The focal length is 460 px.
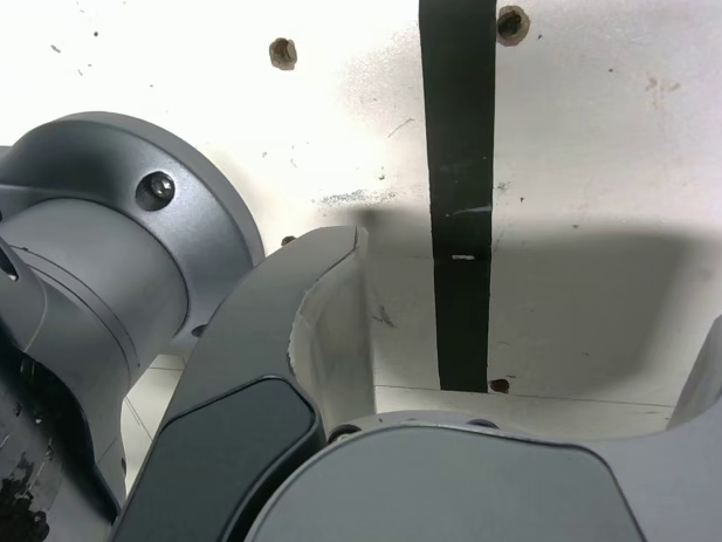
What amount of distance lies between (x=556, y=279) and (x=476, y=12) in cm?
8.9

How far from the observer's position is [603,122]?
127 mm

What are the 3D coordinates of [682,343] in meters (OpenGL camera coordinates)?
(0.116, -0.026, -0.163)

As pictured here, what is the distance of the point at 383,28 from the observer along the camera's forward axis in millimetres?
125

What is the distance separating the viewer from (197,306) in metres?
0.170

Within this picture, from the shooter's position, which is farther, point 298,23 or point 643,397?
point 643,397

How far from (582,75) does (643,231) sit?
0.054m

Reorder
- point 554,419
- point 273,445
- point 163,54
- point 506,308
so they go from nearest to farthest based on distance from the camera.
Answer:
point 273,445 < point 163,54 < point 506,308 < point 554,419

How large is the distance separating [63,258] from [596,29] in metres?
0.156

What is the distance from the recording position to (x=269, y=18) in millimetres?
129

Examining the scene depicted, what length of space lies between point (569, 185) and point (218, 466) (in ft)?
0.409

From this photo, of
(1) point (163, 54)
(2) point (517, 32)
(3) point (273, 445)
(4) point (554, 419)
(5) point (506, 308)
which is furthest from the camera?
(4) point (554, 419)

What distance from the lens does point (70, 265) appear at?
12.8 centimetres

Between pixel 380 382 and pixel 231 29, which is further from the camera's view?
pixel 380 382

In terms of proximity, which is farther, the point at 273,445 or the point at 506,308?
the point at 506,308

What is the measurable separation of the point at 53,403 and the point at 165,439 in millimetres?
66

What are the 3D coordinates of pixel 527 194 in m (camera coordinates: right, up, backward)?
(0.052, 0.024, -0.143)

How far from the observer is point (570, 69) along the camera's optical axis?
122 mm

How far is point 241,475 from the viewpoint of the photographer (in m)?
0.063

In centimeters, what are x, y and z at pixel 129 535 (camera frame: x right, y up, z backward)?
(-3.0, -3.4, -5.8)

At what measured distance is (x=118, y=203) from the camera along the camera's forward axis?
0.490 ft

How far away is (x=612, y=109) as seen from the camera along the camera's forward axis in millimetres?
125

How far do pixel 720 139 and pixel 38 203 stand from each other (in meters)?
0.207
